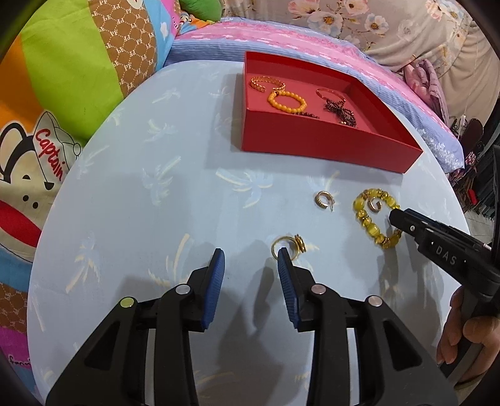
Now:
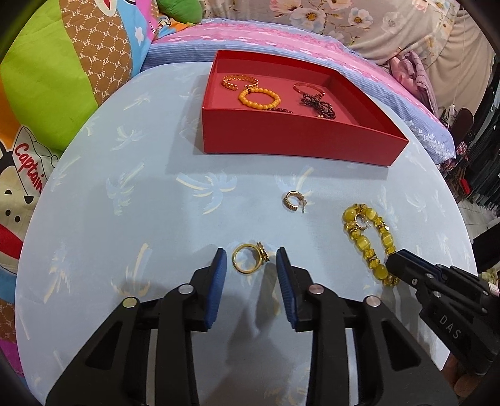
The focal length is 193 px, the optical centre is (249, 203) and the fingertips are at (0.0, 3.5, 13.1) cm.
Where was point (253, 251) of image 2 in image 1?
[291, 243]
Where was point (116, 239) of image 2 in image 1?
[155, 228]
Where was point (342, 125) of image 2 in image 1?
[362, 132]
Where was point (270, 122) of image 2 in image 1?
[301, 126]
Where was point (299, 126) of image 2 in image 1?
[326, 132]
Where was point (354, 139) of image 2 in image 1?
[373, 146]
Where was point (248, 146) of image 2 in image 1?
[283, 147]
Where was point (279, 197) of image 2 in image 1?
[310, 196]
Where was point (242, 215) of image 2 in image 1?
[278, 211]
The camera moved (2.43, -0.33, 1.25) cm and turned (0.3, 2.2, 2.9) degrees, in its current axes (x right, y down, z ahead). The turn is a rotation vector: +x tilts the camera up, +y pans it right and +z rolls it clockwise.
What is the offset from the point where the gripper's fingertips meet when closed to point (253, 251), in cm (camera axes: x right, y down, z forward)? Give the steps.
Match in image 1: (291, 243)
Lens distortion: small
Without the rotation = (291, 243) rotated by (-0.3, -2.2, -2.9) degrees = (285, 242)
Parallax in x = 285 − 253 = 32 px
Pixels from centre = 285 − 249 = 36 px
Depth = (focal length × move right − pixels from centre × move ahead) ÷ parallax = (193 × 2.43 − 36 × 1.25) ÷ 32 = (468.99 − 45) ÷ 32 = 423.99 ÷ 32 = 13.2 cm
Right of the camera = (x − centre x) × depth ÷ focal length = (253 − 249) × 13.2 ÷ 193 = 0.3 cm
Down from the camera = (y − centre y) × depth ÷ focal length = (251 − 203) × 13.2 ÷ 193 = 3.3 cm
From the fingertips = (right, down, depth) − fingertips = (0.3, 3.3, 13.2) − (0.0, 3.5, 13.1) = (0.3, -0.2, 0.1) cm
Between the fingers? yes
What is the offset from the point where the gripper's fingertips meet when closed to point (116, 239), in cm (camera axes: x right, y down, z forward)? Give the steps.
Match in image 1: (155, 228)
Lens distortion: too large to triangulate
Estimated depth ≈ 11.9 cm
Right of the camera ≈ -10.1 cm
Down from the camera ≈ 2.7 cm
From the fingertips = (right, down, depth) − fingertips = (-10.1, 2.7, 11.9) − (0.0, 3.5, 13.1) = (-10.1, -0.8, -1.2) cm
Between the fingers? no
